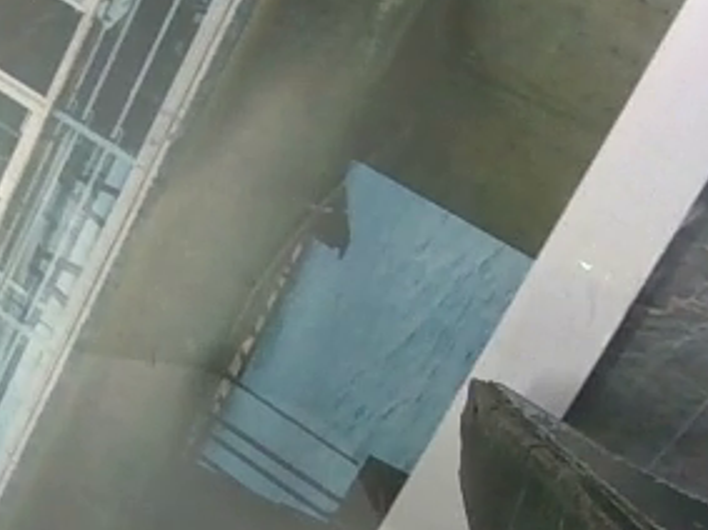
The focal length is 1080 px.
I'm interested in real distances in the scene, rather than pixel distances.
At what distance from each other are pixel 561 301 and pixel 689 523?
0.061 metres

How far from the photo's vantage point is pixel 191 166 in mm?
177

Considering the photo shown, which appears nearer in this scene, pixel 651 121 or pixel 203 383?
pixel 651 121

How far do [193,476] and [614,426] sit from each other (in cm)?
6.6

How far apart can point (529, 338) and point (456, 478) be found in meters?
0.024

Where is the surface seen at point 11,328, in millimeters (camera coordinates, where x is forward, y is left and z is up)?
(188, 62, -11)

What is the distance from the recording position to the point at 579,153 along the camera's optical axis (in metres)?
0.156

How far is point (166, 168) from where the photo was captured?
0.584 ft

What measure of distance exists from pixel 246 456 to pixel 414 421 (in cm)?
2.8

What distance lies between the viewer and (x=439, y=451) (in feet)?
0.536

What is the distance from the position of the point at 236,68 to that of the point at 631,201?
64 mm

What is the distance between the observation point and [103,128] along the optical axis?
18.2 centimetres

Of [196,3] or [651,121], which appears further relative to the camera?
[196,3]

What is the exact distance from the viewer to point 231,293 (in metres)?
0.174

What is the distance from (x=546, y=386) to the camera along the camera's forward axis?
0.517 ft

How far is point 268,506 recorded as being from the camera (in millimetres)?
172

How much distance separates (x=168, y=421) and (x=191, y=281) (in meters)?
0.024

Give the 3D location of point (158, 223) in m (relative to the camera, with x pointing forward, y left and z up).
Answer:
(0.178, 0.033, 0.007)

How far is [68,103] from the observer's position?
0.604 feet

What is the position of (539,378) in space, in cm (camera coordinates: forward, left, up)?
(15.8, -2.6, -1.6)
